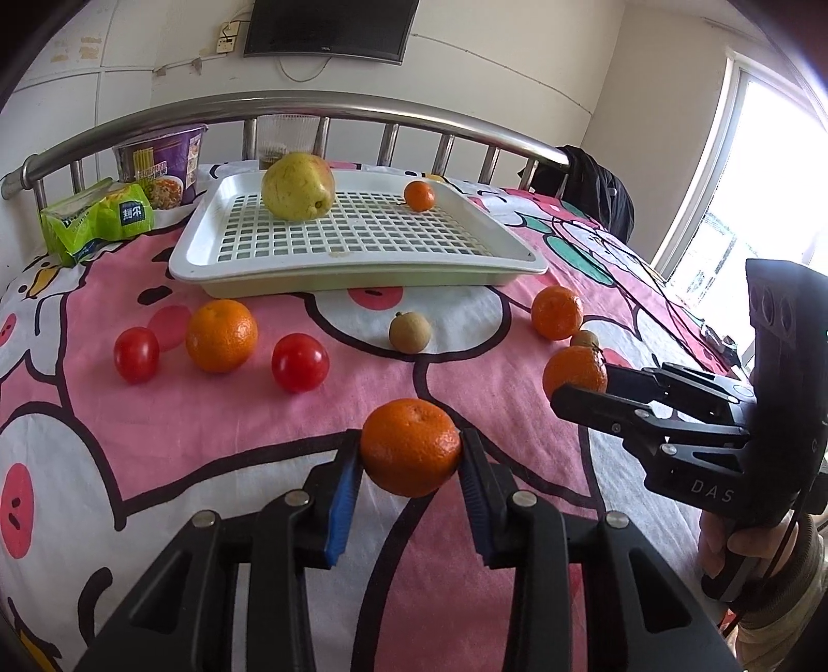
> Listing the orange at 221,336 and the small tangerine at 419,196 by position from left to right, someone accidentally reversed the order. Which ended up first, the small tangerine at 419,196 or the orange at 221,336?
the small tangerine
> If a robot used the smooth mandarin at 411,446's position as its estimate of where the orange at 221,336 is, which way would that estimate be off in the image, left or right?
right
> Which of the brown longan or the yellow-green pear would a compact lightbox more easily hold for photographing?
the brown longan
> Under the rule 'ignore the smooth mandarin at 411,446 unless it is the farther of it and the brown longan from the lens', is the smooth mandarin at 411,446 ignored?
yes
